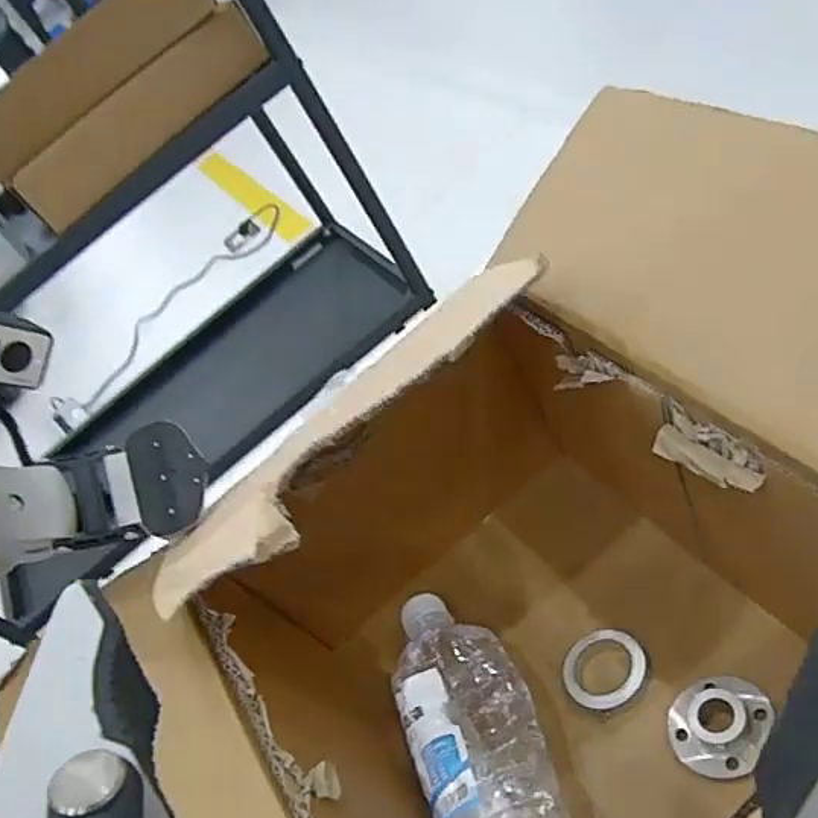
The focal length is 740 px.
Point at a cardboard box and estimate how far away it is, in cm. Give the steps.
Position in the image: (199, 69)
Edge pixels: (32, 208), (249, 25)
Apparent span = √((249 - 32)² + (208 - 25)²) = 284 px
Real span ≈ 29.5 cm
Distance from the camera = focal length · real span / apparent span = 740 · 29.5 / 284 = 76.9 cm
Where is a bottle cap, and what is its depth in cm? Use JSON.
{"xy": [423, 608], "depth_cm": 47.1}
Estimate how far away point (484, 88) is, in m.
2.159
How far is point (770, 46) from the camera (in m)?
1.773
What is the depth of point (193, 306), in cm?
197.4
